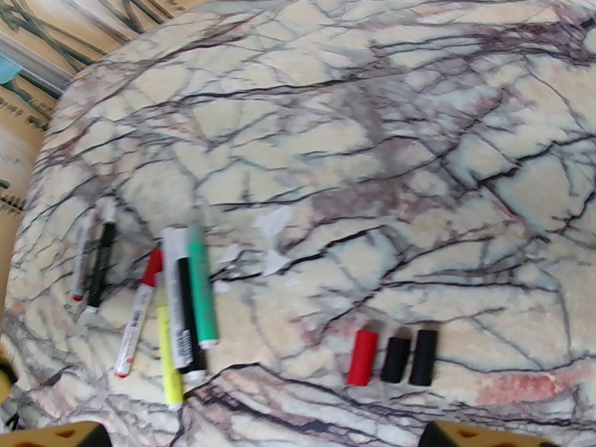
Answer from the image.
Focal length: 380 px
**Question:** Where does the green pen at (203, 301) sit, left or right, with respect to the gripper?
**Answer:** left

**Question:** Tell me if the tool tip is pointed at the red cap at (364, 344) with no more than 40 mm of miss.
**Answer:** no

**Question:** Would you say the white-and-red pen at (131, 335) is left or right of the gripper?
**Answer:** left

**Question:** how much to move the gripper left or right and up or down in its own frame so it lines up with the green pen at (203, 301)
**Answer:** 59 mm left / 114 mm down

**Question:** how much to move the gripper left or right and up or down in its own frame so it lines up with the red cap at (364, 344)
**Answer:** 62 mm right / 90 mm down

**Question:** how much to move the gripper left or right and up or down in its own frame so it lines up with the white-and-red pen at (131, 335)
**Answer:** 141 mm left / 166 mm down

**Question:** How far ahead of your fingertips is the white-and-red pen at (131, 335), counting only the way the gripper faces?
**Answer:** approx. 212 mm

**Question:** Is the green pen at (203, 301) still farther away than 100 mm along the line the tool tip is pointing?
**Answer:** yes

